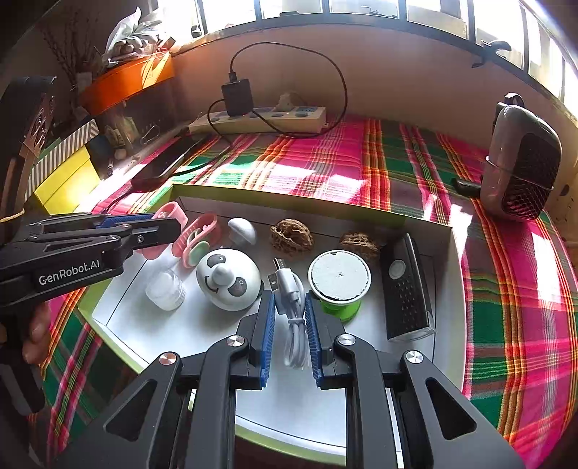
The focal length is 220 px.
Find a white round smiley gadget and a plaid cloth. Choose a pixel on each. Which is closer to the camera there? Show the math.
White round smiley gadget: pixel (227, 276), depth ~ 13.1 cm
Plaid cloth: pixel (400, 168), depth ~ 23.7 cm
Comparison: 13.1 < 23.7
Answer: white round smiley gadget
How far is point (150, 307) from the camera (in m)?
0.144
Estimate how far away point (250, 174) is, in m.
0.242
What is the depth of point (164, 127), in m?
0.443
